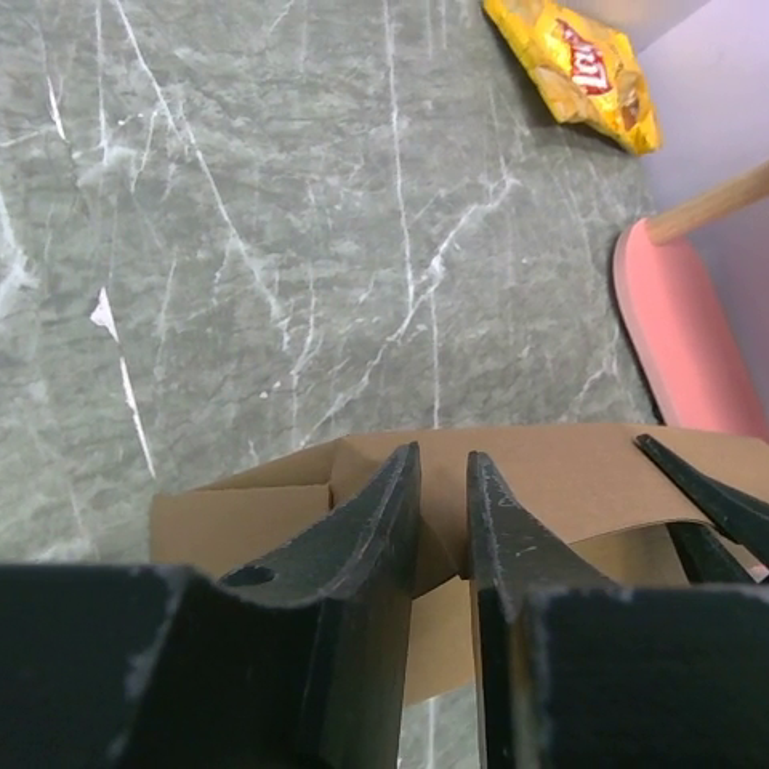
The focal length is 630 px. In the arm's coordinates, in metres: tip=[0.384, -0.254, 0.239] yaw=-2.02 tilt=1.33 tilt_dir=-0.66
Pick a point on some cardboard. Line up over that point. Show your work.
Cardboard: at (583, 479)
Spot straight below the gripper: (159, 545)
Gap right in the image ~ 0.060 m
Gap up in the image ~ 0.007 m
Image right, in the arm's axes = (cos(yaw), sin(yaw)) = (cos(-2.02), sin(-2.02)) = (-0.434, -0.901)
Image up, in the arm's axes = (-sin(yaw), cos(yaw)) = (0.901, -0.434)
Move = gap right * image right + gap up * image up = 0.060 * (-0.434, -0.901) + 0.007 * (0.901, -0.434) = (-0.020, -0.057) m
Goal = tip + move = (0.384, -0.254) + (-0.020, -0.057) = (0.364, -0.311) m
Distance to move = sqrt((-0.020)**2 + (-0.057)**2) = 0.060 m
Lined up already (within 0.02 m)? 0.060 >= 0.02, so no
